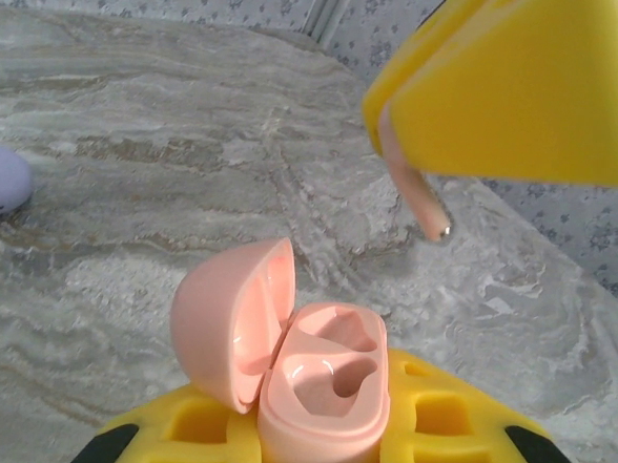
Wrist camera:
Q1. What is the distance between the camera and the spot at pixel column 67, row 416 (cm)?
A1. 18.8

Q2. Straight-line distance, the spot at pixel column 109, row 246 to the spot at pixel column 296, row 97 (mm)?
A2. 339

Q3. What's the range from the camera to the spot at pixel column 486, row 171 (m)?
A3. 0.069

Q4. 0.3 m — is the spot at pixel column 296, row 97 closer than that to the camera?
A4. nope

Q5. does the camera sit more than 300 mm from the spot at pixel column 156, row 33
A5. yep

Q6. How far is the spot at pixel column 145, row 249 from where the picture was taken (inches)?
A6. 10.5

